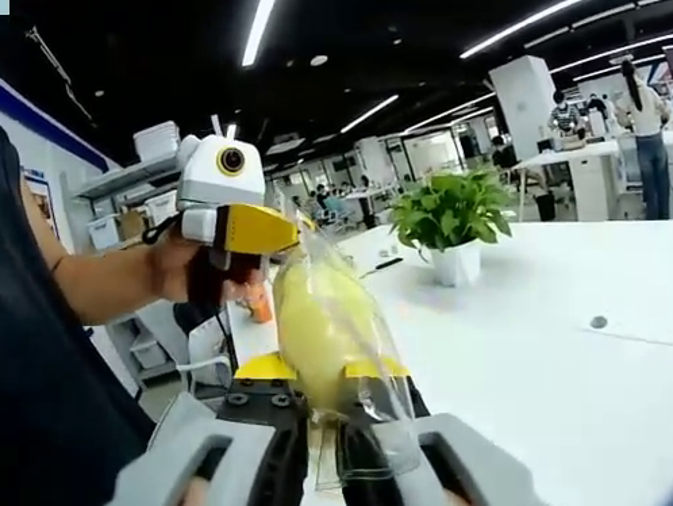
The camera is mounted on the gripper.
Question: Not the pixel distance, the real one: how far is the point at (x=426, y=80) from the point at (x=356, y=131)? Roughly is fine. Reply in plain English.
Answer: I'd say 7 ft.

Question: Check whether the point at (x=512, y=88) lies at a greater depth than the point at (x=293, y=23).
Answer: Yes.

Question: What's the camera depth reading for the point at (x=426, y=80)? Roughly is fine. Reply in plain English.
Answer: Roughly 14 ft.

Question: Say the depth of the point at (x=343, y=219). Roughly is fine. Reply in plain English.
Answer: It's about 20 ft away.

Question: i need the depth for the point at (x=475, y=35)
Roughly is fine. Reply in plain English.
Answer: I'd say 9 ft.

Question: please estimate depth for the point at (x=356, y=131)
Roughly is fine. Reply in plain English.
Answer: Around 20 ft.

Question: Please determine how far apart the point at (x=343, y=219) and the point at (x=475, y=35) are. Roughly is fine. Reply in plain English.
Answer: About 15 ft apart.

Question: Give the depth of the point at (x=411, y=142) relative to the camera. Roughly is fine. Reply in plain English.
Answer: I'd say 18 ft.

